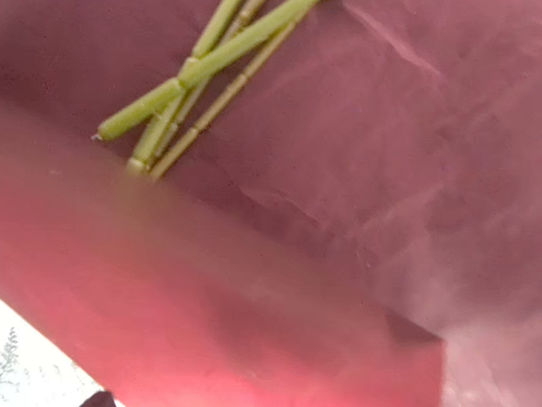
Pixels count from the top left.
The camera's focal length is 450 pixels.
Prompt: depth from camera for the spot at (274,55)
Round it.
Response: Approximately 17 cm.

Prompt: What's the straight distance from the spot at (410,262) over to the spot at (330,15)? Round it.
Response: Approximately 9 cm.

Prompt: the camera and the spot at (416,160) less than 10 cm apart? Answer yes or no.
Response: No.

